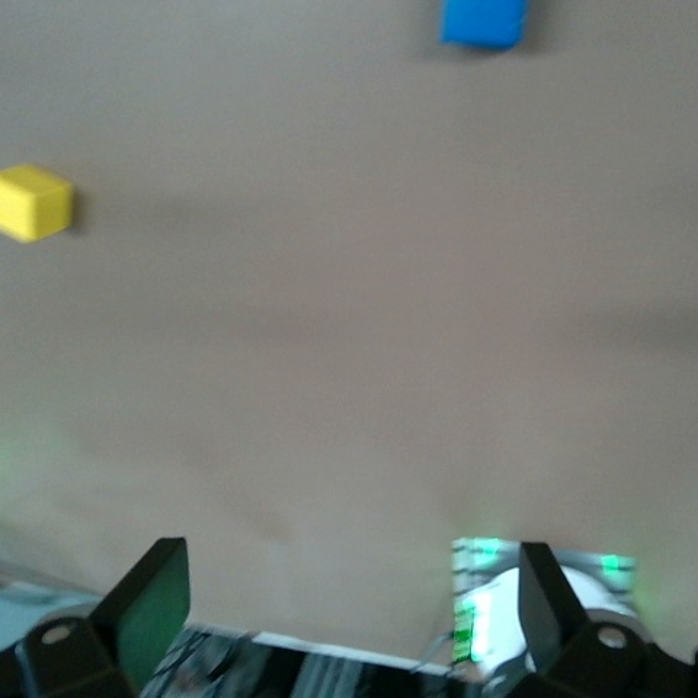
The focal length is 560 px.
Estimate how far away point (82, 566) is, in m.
0.857
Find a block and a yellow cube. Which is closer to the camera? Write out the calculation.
Block: pixel (471, 22), depth ≈ 35.5 cm
Yellow cube: pixel (25, 202), depth ≈ 50.4 cm
Depths: 35.5 < 50.4
Closer: block
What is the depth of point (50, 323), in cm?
63.3
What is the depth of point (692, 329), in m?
0.463
